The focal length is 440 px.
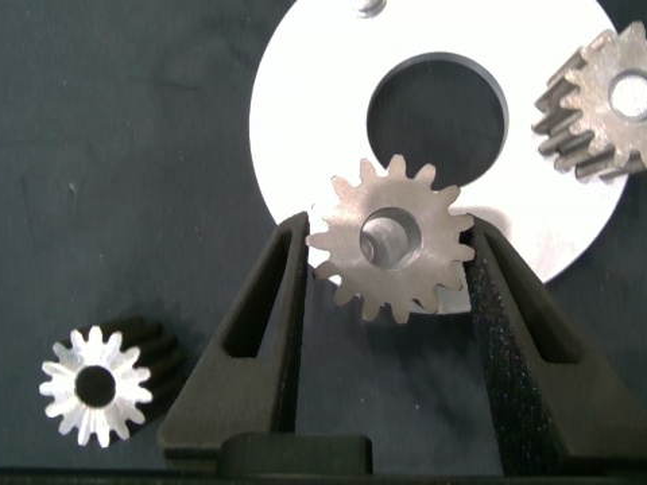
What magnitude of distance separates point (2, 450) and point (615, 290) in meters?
0.253

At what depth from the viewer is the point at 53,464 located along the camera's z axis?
185mm

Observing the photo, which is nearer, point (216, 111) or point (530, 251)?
point (530, 251)

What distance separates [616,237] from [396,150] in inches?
3.46

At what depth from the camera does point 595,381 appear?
71mm

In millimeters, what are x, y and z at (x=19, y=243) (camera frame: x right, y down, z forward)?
(-125, 0, 187)

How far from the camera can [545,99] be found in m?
0.145

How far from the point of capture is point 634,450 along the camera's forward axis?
0.201 ft

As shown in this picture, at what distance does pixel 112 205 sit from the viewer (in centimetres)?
18.1

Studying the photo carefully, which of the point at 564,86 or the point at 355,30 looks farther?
the point at 355,30

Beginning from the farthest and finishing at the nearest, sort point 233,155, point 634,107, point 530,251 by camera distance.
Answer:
point 233,155 → point 530,251 → point 634,107

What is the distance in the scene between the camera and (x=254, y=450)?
0.062 m

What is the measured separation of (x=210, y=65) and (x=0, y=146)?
0.095 m

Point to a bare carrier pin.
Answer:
(368,7)

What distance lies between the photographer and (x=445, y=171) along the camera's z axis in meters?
0.163

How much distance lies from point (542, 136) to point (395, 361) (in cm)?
9.9

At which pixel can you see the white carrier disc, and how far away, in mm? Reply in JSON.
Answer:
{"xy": [307, 135], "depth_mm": 163}

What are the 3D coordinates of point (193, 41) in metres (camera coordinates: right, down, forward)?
(-0.051, -0.080, 0.176)

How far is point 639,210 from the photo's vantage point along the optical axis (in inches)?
6.08
